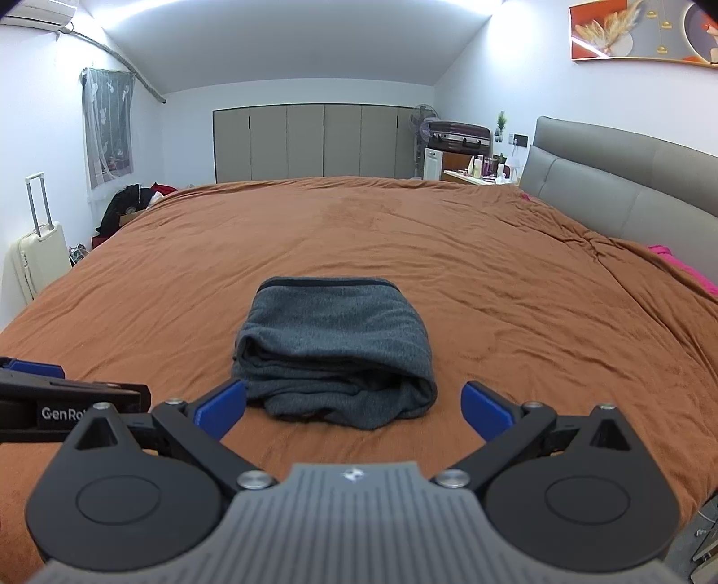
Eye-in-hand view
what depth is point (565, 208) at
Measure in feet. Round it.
5
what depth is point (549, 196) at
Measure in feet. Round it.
5
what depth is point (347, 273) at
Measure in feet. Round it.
2
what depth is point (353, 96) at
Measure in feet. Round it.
11
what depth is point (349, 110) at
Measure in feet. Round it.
12
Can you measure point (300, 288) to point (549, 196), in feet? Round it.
5
